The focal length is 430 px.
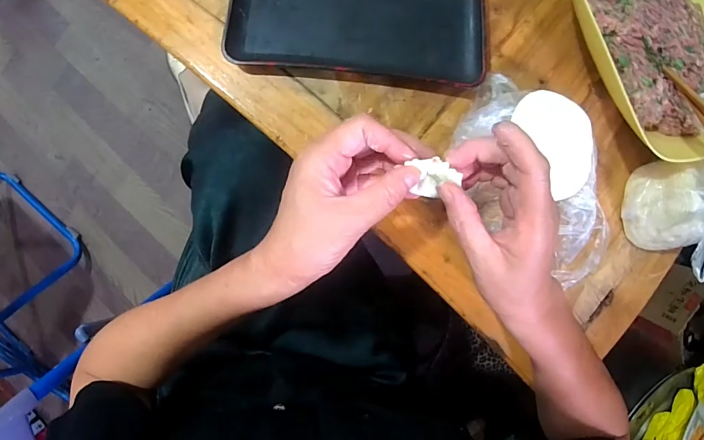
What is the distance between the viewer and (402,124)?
366 mm

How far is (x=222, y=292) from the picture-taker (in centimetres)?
28.8

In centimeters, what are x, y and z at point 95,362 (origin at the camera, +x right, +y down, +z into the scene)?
(-22.2, 12.5, 31.1)

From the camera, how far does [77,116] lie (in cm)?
98.1

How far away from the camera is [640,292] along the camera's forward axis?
0.380 m

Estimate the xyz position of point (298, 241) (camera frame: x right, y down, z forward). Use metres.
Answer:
(-0.033, 0.013, 0.265)

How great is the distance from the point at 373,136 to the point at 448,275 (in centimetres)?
16.5

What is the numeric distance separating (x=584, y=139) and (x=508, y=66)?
9.8 centimetres

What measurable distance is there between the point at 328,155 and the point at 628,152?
32.5cm

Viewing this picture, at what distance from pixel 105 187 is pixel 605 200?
1.077 meters

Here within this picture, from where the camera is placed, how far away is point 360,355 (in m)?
0.411

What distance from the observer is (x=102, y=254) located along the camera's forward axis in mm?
987

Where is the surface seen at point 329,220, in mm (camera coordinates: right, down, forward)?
(-14, 1, 261)

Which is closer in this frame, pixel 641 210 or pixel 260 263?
pixel 260 263

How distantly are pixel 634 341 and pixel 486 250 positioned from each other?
0.870 meters

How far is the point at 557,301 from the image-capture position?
30.2 cm

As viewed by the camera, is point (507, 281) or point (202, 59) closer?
point (507, 281)

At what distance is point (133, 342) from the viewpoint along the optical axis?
30.4 centimetres

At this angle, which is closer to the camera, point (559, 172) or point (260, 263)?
point (260, 263)

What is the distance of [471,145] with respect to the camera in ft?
0.860

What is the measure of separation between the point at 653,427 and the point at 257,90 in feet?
3.141
